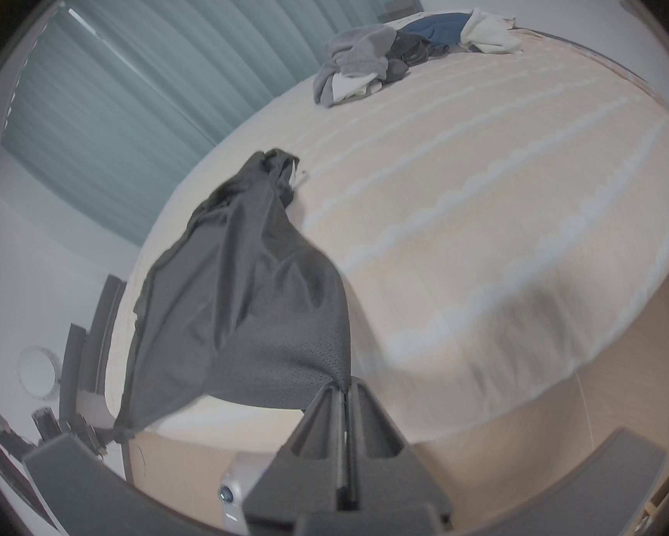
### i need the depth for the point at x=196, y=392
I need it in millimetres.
Approximately 162mm.

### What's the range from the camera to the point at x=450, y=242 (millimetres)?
About 123mm.

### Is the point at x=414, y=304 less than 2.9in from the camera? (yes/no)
no

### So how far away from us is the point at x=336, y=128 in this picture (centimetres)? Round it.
Its depth is about 29cm.

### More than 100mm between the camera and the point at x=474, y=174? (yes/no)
yes

